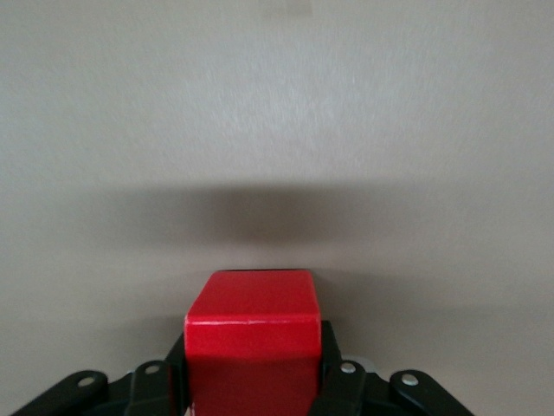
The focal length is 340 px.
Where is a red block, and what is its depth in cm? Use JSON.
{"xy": [253, 324], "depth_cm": 11.9}
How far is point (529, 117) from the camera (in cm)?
15.1
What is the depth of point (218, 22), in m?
0.144
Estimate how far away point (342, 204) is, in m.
0.158
